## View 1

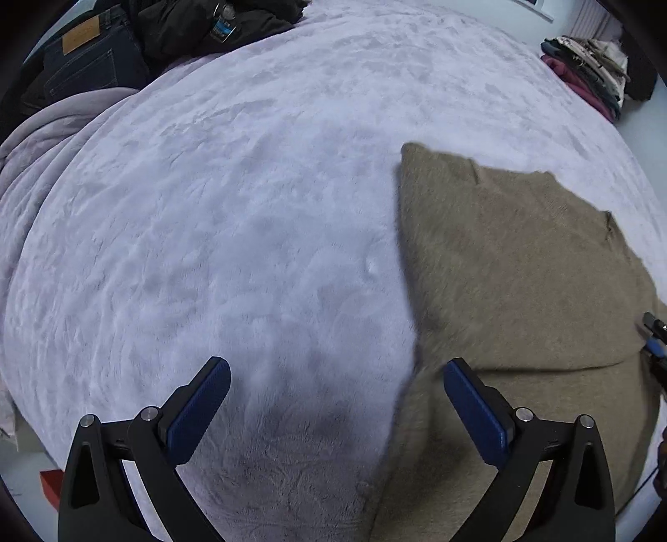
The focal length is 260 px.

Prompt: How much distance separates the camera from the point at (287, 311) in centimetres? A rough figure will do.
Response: 15

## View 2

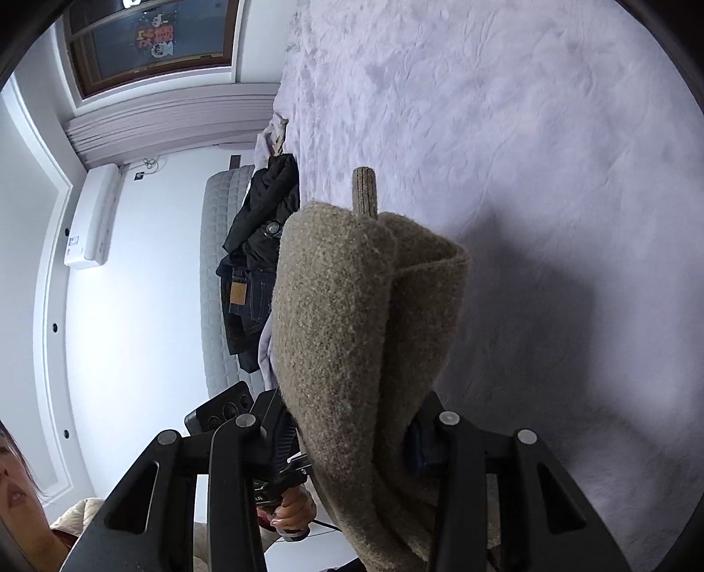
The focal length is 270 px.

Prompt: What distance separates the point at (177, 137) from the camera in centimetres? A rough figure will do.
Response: 161

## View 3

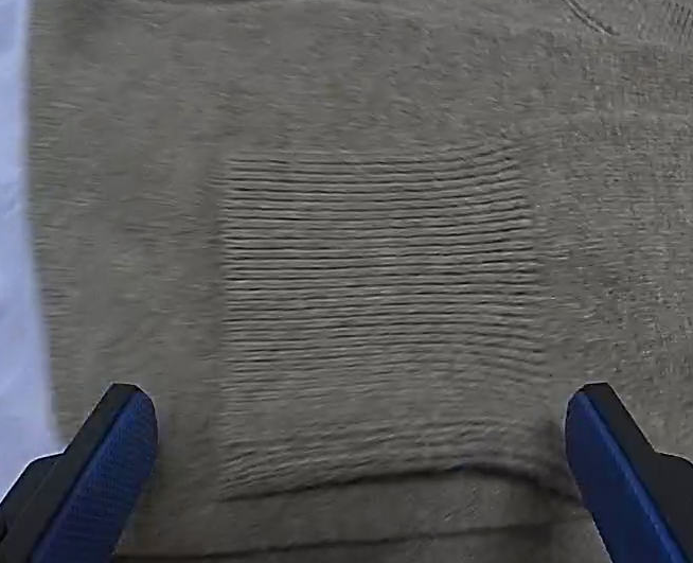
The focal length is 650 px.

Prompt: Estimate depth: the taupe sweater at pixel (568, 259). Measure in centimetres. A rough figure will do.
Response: 16

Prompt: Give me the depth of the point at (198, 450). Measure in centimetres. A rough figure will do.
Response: 14

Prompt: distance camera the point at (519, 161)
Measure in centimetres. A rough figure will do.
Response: 17

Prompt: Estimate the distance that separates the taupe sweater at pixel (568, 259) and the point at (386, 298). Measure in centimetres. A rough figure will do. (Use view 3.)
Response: 5

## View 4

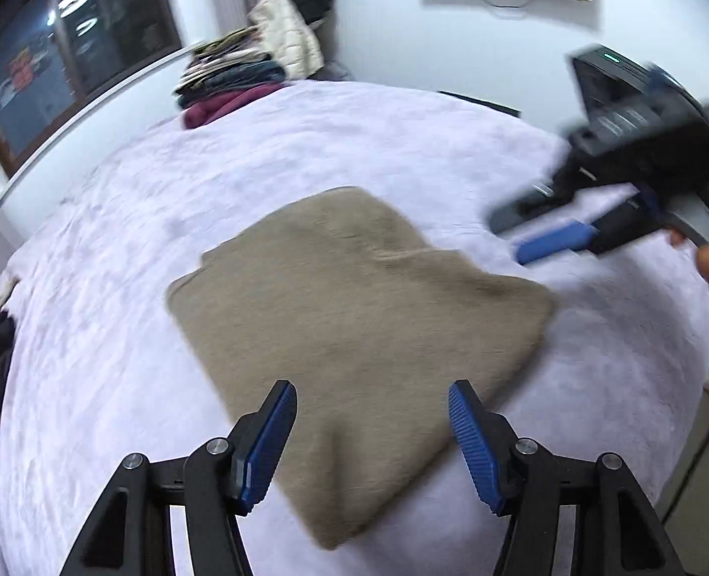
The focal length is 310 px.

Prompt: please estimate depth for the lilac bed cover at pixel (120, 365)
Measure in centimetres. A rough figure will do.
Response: 27

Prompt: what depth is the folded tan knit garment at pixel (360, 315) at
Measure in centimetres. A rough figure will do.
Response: 20

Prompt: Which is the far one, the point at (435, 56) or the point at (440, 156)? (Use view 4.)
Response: point at (435, 56)

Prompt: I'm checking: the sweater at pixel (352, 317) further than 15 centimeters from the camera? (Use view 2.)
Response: no

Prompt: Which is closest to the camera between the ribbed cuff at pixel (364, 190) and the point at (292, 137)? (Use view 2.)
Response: ribbed cuff at pixel (364, 190)

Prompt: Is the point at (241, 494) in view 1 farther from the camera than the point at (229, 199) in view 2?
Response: no

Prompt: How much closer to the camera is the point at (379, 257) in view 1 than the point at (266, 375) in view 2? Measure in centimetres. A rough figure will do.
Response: 90

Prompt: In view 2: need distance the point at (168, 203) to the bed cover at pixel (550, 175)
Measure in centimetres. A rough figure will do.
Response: 230

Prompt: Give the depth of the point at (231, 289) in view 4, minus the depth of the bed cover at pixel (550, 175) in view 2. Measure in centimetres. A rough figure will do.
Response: 13

